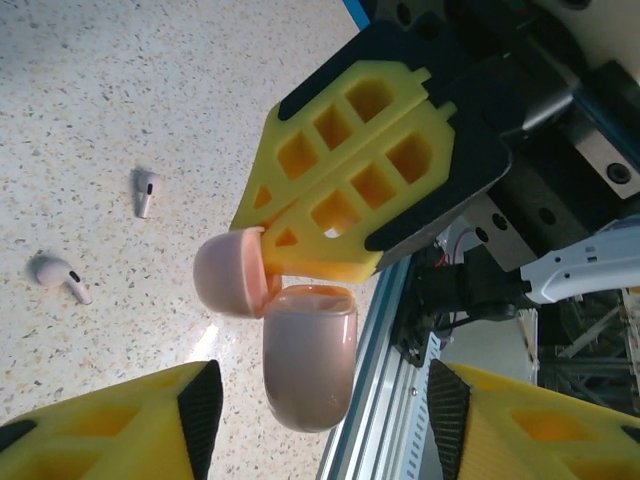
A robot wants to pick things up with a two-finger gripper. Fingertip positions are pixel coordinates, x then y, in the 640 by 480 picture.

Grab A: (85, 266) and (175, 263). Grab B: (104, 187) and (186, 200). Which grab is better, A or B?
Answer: B

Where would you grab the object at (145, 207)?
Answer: [[112, 169], [170, 214]]

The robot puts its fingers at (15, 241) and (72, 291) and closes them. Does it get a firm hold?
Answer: No

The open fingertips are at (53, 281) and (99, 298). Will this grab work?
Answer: No

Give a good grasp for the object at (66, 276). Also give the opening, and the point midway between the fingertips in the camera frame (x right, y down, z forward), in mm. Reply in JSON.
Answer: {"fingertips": [[44, 314], [96, 272]], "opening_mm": 35, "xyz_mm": [-143, 31, 223]}

